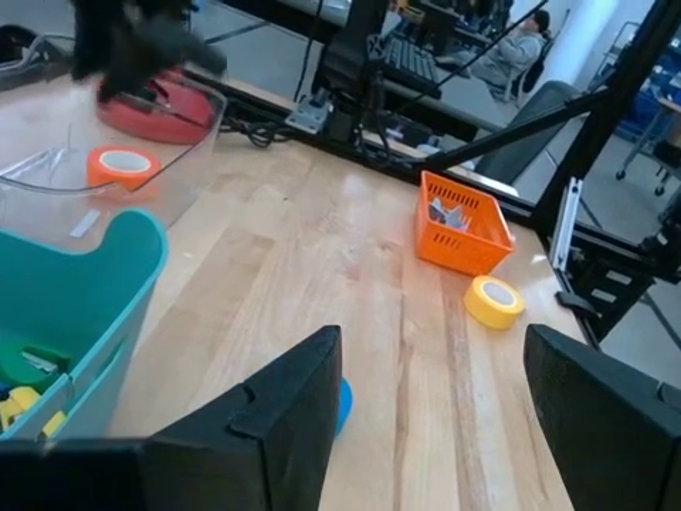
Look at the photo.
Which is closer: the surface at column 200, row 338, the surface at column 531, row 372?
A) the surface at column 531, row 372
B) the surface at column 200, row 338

A) the surface at column 531, row 372

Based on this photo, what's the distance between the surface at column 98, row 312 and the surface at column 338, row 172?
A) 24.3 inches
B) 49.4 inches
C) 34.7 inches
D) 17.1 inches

D) 17.1 inches

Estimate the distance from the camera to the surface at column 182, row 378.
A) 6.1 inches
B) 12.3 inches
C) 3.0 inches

B) 12.3 inches

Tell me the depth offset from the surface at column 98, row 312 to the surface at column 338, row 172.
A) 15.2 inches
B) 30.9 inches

A) 15.2 inches

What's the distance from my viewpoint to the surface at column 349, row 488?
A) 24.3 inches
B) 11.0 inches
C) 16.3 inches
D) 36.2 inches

B) 11.0 inches

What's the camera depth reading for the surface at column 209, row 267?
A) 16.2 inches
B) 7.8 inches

A) 16.2 inches

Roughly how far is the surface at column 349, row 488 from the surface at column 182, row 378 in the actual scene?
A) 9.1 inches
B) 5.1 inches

B) 5.1 inches

